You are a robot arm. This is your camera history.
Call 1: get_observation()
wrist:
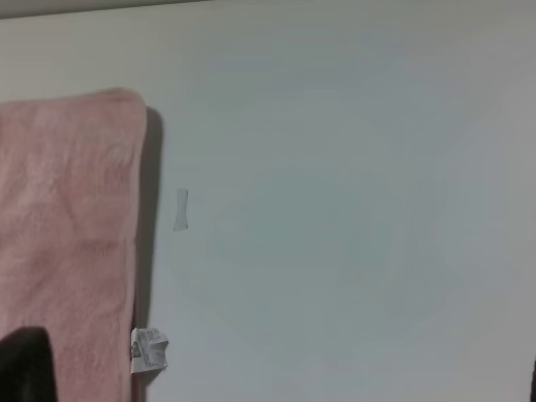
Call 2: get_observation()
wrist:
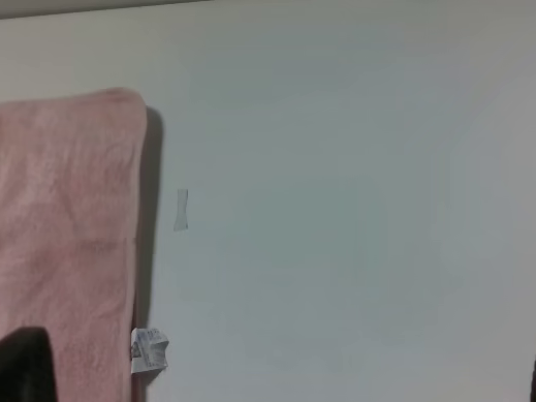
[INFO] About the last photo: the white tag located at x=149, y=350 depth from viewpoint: 0.400 metres.
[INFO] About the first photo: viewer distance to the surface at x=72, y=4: 0.661 metres.
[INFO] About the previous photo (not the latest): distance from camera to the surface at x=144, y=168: 0.509 metres.
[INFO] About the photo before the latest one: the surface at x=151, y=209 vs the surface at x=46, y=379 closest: The surface at x=46, y=379.
